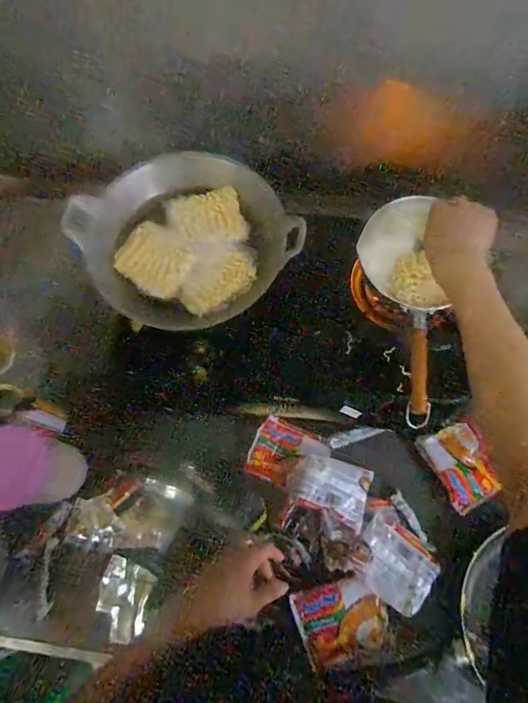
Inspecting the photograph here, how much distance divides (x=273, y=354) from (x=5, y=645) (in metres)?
0.590

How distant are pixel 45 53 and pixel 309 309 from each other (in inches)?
18.84

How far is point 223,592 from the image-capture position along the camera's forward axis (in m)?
0.660

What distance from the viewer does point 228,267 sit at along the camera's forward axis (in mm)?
662

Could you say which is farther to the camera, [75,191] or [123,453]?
[123,453]

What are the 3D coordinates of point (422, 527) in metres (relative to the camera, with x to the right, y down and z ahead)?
(0.251, 0.280, 0.688)

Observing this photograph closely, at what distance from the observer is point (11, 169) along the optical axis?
1.826 ft

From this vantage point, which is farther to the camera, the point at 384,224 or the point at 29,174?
the point at 384,224

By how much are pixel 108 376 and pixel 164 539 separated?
0.916ft

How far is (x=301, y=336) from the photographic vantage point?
0.709 m

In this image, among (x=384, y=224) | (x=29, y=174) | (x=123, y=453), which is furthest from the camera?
(x=123, y=453)

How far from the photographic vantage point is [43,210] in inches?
24.04

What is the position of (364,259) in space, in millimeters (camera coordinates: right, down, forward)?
(152, -139, 655)

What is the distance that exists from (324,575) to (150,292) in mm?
498

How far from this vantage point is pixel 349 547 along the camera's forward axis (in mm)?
652

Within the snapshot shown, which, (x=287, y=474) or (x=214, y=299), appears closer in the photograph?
(x=214, y=299)

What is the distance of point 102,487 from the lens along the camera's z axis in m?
0.710

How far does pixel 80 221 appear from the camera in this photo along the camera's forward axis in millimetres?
646

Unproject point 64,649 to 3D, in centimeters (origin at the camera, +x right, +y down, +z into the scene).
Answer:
(-29.3, 43.9, 63.8)

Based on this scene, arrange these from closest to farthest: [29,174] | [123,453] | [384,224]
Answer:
[29,174]
[384,224]
[123,453]

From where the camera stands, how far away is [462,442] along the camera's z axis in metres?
0.684

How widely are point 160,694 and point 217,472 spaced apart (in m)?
0.309

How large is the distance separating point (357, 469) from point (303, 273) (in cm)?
32.5
